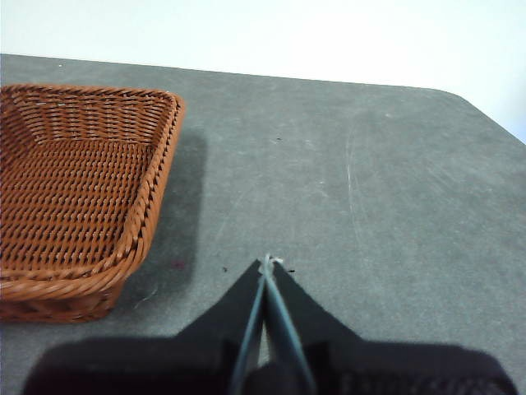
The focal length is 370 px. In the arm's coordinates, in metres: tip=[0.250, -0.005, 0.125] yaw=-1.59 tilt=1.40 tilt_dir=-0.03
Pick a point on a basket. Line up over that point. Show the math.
Basket: at (75, 189)
Going straight down, the gripper lands: below the image
Error right in the image ~ -0.169 m
Error up in the image ~ 0.192 m
Image right, in the arm's axes = (cos(yaw), sin(yaw)) = (cos(-1.59), sin(-1.59)) = (-0.019, -1.000)
Image up, in the arm's axes = (-sin(yaw), cos(yaw)) = (1.000, -0.019)
Move = error right * image right + error up * image up = -0.169 * (-0.019, -1.000) + 0.192 * (1.000, -0.019) = (0.195, 0.165) m
New position = tip + move = (0.250, -0.005) + (0.195, 0.165) = (0.445, 0.160) m
Distance to move = sqrt(0.195**2 + 0.165**2) = 0.255 m
Lined up already (within 0.02 m)? 0.255 >= 0.02, so no
